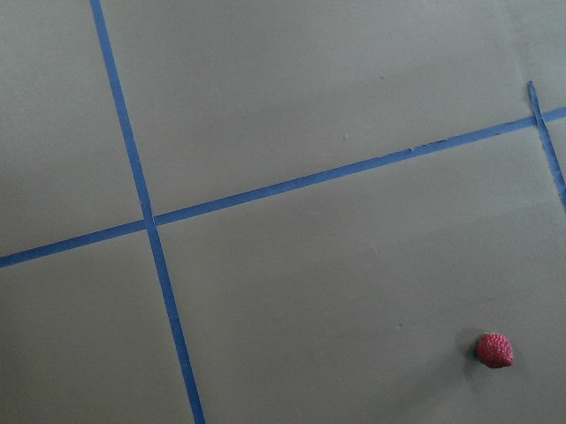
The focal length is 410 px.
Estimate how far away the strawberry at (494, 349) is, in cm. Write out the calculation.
True span ≈ 2.9 cm
Endpoints: (494, 334), (494, 367)
Apparent span = 367 - 334 = 33 px
Distance = focal length * true span / apparent span = 410 * 2.9 / 33 = 36.0 cm
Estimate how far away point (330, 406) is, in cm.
38.7
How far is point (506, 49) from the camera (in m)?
0.416
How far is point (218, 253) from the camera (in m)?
0.396
